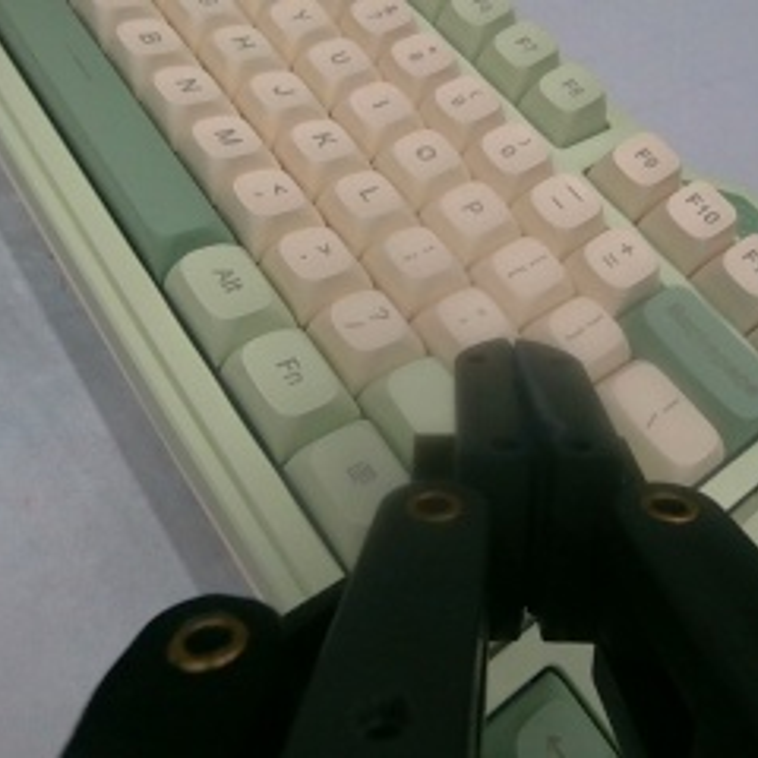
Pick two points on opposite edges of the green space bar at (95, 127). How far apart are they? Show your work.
Physical span ~ 1.7 cm
Edges: (69, 145), (136, 101)
Apparent span = sqrt((136 - 69)**2 + (145 - 101)**2) = 80 px
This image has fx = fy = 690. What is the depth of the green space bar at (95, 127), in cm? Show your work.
Distance from the camera = focal length * physical span / apparent span = 690 * 1.7 / 80 = 14.7 cm
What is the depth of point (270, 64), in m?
0.168
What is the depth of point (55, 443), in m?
0.136
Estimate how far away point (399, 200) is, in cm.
15.2
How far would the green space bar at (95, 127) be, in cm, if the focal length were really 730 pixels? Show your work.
Distance from the camera = focal length * physical span / apparent span = 730 * 1.7 / 80 = 15.5 cm
